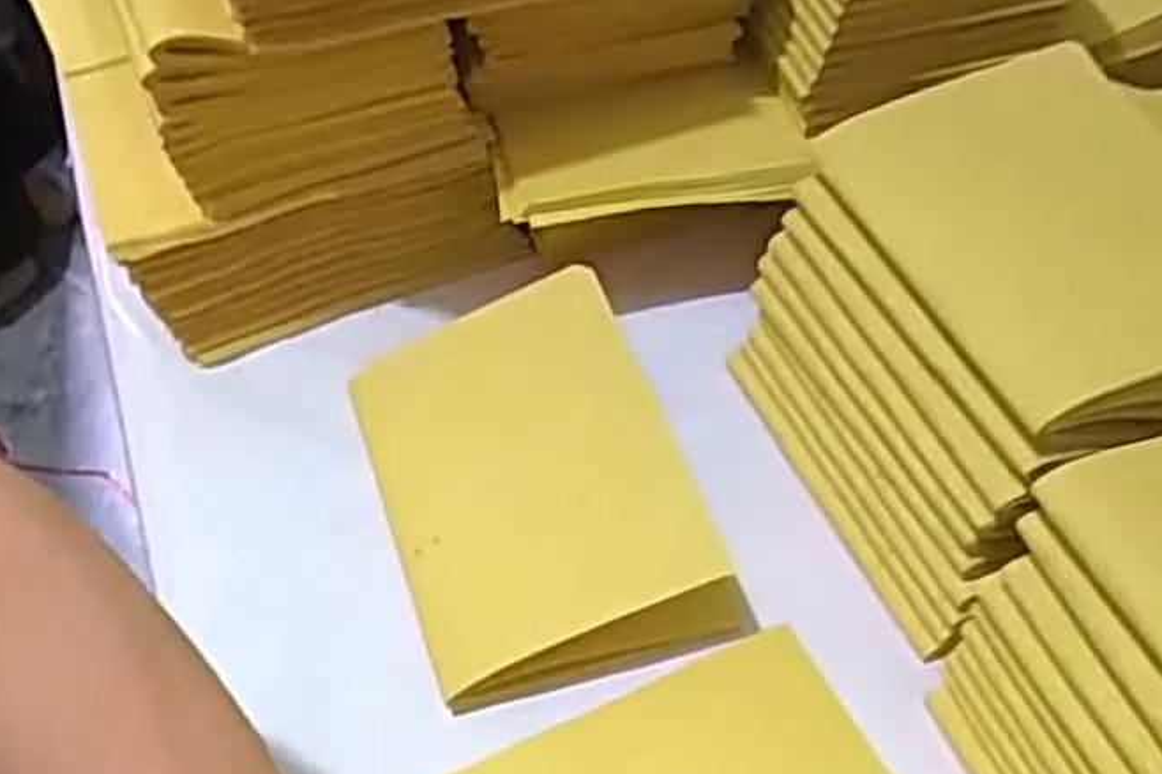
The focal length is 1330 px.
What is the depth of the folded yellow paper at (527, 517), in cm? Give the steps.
Endpoints: (487, 305), (612, 671)
True span ≈ 14.8 cm
Span in the image = sqrt((612 - 487)^2 + (671 - 305)^2) = 387 px
Distance = focal length * true span / span in the image = 1330 * 14.8 / 387 = 50.9 cm
